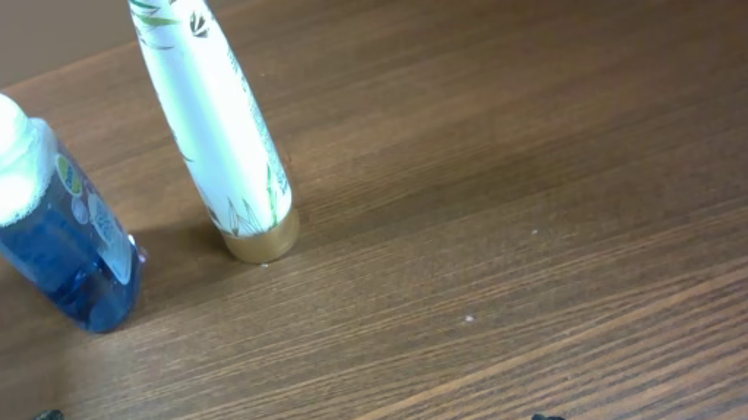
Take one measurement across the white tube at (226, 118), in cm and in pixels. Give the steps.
Real span ≈ 4.2 cm
Opposite edges: (176, 140), (259, 105)
Span in pixels = √((259 − 176)² + (140 − 105)²) = 90 px
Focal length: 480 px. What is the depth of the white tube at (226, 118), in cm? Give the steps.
Distance = focal length × real span / span in pixels = 480 × 4.2 / 90 = 22.4 cm
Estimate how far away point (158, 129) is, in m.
0.407
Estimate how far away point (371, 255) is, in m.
0.274
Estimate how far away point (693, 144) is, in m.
0.276
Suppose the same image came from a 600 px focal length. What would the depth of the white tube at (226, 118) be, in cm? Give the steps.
Distance = focal length × real span / span in pixels = 600 × 4.2 / 90 = 28.0 cm
